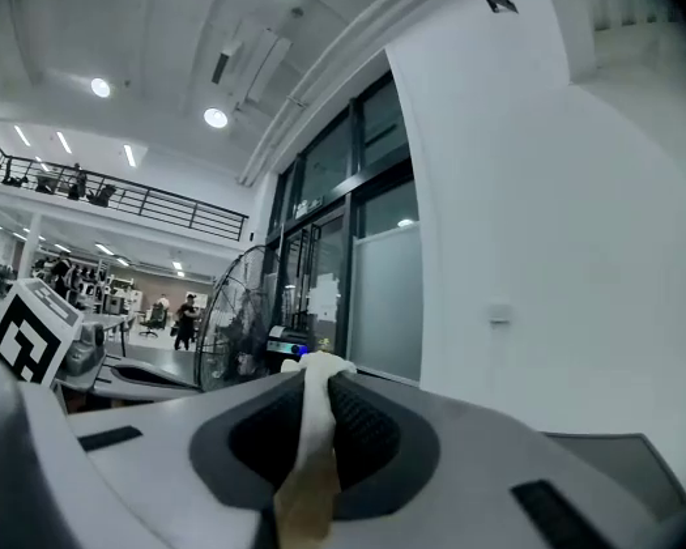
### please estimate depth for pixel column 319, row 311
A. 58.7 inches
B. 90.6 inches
B.

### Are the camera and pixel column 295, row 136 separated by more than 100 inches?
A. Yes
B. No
A.

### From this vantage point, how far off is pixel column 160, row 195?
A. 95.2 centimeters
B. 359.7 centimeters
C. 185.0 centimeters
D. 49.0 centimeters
B.

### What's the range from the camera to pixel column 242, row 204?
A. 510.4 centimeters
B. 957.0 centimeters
A.

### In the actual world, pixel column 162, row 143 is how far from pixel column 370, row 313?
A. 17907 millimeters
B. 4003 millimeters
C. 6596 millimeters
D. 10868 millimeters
C.

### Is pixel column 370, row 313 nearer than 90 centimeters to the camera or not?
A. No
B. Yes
A.

